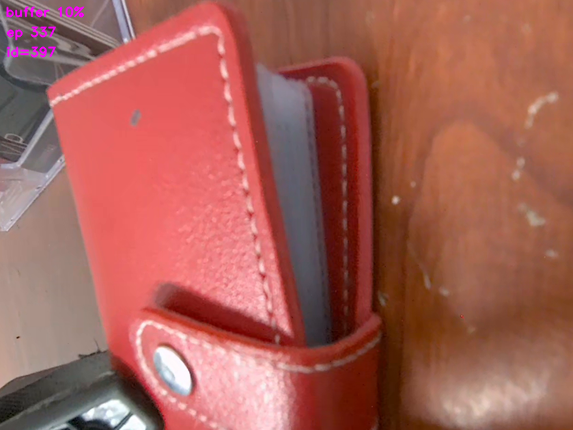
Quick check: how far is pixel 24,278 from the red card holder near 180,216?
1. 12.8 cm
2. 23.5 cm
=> 2.
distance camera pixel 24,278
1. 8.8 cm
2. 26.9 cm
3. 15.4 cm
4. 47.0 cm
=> 2.
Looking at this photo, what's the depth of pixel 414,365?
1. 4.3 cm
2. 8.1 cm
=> 2.
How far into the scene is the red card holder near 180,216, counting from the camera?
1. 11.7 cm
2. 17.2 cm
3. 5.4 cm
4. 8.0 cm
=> 4.
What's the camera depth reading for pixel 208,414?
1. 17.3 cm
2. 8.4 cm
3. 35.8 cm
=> 2.
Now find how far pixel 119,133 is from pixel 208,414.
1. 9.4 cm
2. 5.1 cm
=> 2.
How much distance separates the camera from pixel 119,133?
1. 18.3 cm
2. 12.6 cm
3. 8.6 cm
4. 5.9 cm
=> 3.
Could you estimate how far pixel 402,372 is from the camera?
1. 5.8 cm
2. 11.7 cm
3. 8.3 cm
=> 3.
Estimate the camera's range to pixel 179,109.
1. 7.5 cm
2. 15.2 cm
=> 1.
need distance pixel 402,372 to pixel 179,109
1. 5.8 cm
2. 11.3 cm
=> 1.
